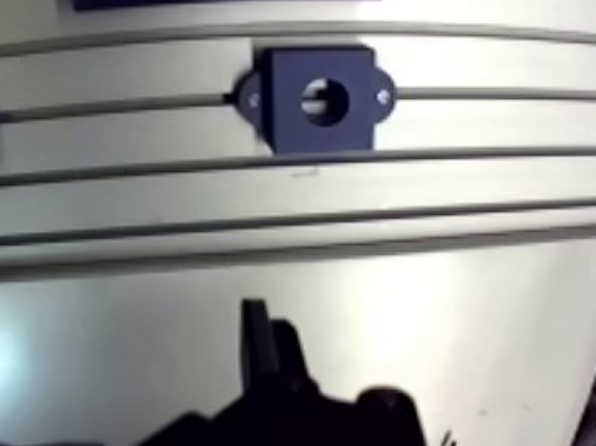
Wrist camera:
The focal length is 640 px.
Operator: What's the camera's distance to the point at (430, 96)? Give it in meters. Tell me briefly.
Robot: About 0.488 m.
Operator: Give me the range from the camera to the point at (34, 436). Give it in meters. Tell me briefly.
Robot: Approximately 0.530 m.
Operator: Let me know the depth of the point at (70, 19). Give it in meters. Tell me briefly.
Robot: Approximately 0.409 m.
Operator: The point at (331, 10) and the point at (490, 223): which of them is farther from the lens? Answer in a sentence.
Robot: It's the point at (490, 223).
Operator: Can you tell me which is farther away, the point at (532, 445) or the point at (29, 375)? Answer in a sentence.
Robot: I'd go with the point at (532, 445).
